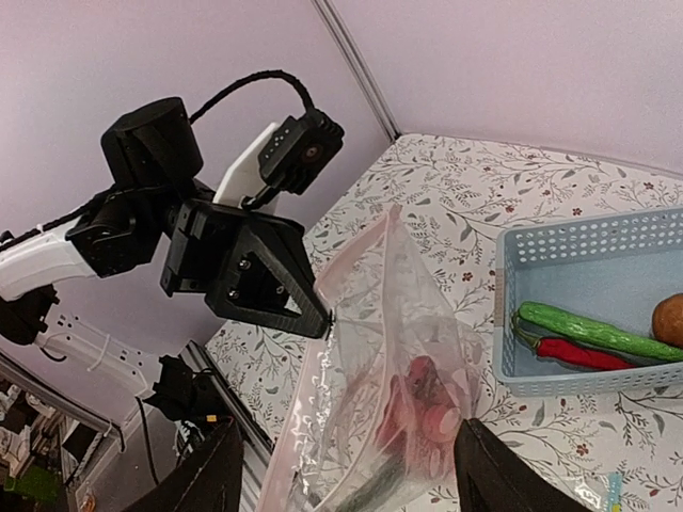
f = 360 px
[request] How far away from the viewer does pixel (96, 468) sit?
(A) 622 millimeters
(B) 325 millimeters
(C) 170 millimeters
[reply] (A)
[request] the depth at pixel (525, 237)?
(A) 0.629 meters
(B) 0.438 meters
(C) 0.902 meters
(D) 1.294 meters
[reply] (B)
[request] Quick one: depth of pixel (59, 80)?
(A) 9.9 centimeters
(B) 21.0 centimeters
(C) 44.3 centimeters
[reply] (C)
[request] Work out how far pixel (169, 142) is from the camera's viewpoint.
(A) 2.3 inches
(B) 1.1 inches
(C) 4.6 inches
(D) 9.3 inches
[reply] (D)
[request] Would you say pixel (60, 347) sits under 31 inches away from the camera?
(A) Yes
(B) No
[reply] (A)
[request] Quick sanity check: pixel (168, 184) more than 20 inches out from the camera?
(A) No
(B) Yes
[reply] (A)
